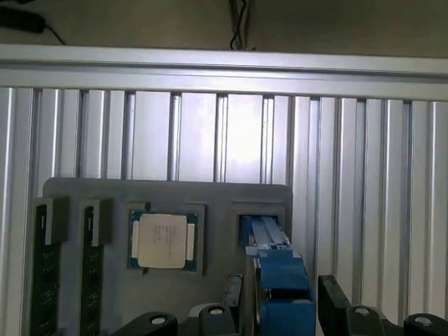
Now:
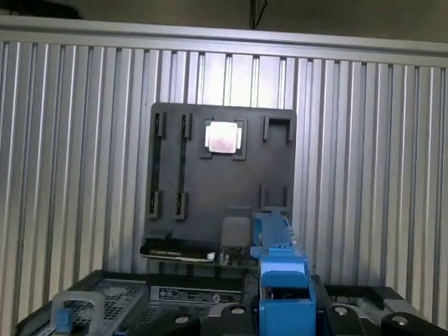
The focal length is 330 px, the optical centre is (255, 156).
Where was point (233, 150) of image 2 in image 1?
[181, 264]
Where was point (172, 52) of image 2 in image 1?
[82, 90]
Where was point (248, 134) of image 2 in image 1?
[208, 232]
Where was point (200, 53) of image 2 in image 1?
[128, 93]
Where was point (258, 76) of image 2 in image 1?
[226, 127]
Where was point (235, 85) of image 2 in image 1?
[185, 144]
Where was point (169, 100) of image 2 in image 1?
[77, 173]
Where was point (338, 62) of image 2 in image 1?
[361, 99]
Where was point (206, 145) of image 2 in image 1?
[132, 255]
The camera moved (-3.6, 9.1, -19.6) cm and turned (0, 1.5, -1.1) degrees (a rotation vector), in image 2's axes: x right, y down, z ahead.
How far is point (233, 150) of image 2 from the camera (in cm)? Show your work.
Same point in image 1: (181, 264)
Lens distortion: small
Corrected for the turn = (181, 264) rotated by (0, -1.5, 1.1) degrees = (170, 263)
Shift in y = 263 - 150 = 113 px
Pixels from centre = 263 - 156 = 107 px
Depth = (focal length * move down - pixels from centre * move ahead) / shift = (330 * 9.1 - 107 * (-19.6)) / 113 = (3003 - (-2097.2)) / 113 = 5100.2 / 113 = 45.1 cm
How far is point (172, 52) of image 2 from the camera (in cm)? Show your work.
Same point in image 1: (82, 90)
Lens distortion: small
Corrected for the turn = (82, 90) rotated by (0, -1.5, 1.1) degrees = (72, 86)
Shift in x = 72 - 172 = -100 px
Pixels from centre = 72 - 255 = -183 px
Depth = (focal length * move right - pixels from centre * move ahead) / shift = (330 * (-3.6) - (-183) * (-19.6)) / (-100) = (-1188 - 3586.8) / (-100) = -4774.8 / (-100) = 47.7 cm
